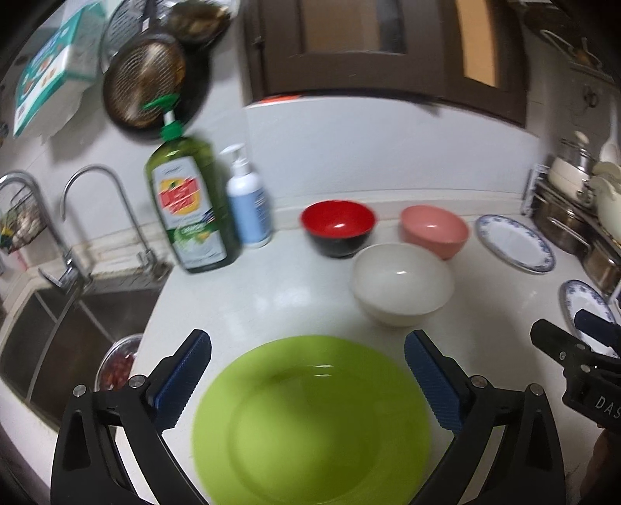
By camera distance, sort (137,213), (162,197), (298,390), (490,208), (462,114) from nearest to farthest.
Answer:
(298,390), (162,197), (462,114), (137,213), (490,208)

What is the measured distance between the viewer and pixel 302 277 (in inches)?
13.60

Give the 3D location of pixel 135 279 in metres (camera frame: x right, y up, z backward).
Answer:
(-0.353, -0.031, -0.395)

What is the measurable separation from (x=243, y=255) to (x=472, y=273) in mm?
387

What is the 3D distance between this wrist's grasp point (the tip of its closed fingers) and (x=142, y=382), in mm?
91

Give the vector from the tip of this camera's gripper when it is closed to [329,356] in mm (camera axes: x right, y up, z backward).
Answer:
(22, -57, -93)

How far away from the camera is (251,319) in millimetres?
290

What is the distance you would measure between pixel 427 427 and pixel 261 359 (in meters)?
0.172

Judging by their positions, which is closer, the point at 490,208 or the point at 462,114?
the point at 462,114

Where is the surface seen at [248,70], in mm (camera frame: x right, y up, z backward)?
(-106, 349, -315)

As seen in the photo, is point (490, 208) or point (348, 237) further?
point (490, 208)

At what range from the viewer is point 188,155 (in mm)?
259

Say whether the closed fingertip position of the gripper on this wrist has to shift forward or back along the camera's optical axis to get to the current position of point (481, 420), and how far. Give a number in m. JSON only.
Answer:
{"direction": "back", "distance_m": 0.087}

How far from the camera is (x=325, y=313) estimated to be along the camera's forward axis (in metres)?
0.291

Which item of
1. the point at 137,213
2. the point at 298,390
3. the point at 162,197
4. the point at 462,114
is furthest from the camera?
the point at 137,213

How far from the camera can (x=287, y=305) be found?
306 mm

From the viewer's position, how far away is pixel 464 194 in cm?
43.9

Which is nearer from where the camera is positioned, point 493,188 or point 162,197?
point 162,197

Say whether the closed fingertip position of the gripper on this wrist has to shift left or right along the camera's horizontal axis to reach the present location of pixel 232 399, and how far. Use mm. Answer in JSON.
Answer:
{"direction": "left", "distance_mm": 72}

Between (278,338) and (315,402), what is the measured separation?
9.1 cm

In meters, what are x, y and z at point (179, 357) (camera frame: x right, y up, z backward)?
(-0.050, -0.037, -0.079)

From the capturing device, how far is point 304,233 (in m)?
0.440

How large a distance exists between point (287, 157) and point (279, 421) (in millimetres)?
384

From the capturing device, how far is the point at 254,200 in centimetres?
35.6

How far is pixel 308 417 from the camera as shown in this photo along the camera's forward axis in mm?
188

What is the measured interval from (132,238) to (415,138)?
62.0 centimetres

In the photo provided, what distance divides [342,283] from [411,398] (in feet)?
0.611
